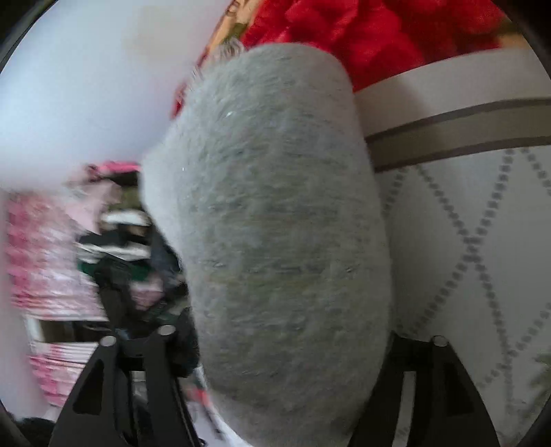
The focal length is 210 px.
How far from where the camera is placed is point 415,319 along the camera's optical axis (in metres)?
0.110

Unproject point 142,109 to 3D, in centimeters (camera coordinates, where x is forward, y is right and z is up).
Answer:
(78.2, -67.2, 61.2)

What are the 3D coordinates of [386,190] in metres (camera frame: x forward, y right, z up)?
(0.126, 0.073, 0.026)

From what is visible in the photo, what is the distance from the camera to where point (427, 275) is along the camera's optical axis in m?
0.105

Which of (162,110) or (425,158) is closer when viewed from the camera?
(425,158)

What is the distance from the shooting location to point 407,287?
11.7 cm

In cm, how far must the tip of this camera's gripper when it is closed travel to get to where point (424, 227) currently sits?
10.0

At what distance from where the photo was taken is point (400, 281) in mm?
121

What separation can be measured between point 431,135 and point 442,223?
0.053 meters

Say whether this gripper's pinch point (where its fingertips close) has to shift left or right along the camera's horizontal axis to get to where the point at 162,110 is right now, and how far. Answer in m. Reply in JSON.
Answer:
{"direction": "left", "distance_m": 0.579}

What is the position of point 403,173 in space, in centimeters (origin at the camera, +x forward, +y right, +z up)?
(11.4, 8.1, 3.6)

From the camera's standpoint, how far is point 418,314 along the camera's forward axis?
4.29 inches

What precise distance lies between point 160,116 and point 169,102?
0.113 m

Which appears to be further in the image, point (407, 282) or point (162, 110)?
point (162, 110)

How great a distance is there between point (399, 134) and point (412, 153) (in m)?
0.016

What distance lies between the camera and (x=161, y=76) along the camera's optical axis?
2.060 feet

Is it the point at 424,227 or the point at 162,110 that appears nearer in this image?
the point at 424,227

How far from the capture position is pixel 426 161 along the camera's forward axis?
99mm

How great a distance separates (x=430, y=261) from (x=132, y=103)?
1183 millimetres

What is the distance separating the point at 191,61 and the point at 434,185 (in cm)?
94.2

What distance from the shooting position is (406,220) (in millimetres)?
117

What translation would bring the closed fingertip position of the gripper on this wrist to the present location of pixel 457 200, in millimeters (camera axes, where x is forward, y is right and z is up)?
(-43, 101, 54)

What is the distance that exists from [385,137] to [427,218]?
6.0 centimetres

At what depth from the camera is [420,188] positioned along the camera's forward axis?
0.105m
